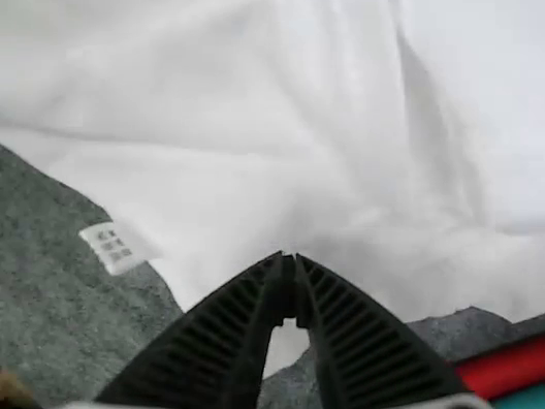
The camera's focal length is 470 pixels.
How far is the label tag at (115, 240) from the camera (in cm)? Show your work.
True span: about 2.0 cm
Edge pixels: (101, 223), (135, 265)
Span in the image = sqrt((135 - 101)^2 + (265 - 223)^2) = 54 px
Distance from the camera = focal length * true span / span in the image = 470 * 2.0 / 54 = 17.4 cm
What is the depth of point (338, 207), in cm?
15.6
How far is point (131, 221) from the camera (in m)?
0.17
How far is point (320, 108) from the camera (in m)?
0.14
